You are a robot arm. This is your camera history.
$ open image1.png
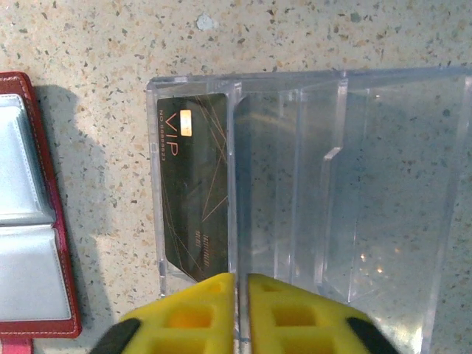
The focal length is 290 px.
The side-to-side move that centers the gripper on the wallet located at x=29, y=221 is 118 mm to the left.
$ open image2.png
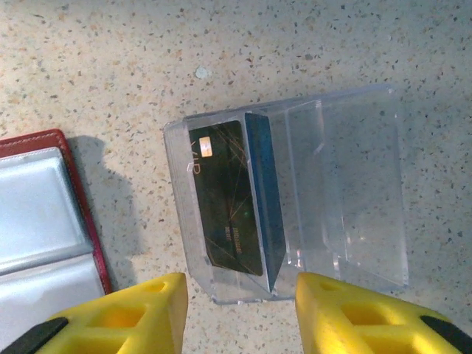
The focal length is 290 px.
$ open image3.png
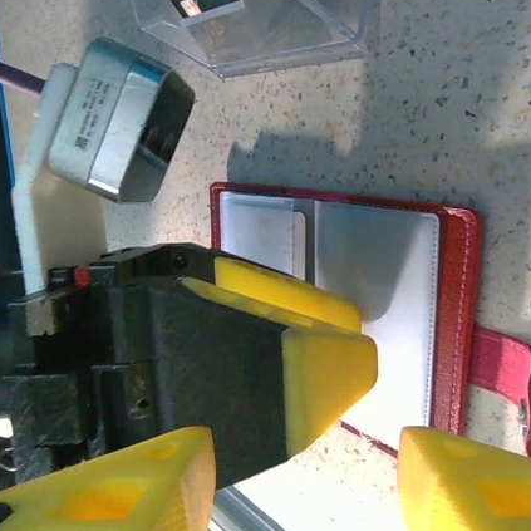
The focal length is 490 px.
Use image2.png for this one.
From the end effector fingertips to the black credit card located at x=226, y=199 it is 73 mm.
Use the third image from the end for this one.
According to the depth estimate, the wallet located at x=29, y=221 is 161 mm from the camera.
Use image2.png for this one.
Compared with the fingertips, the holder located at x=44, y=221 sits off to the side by 121 mm to the left.
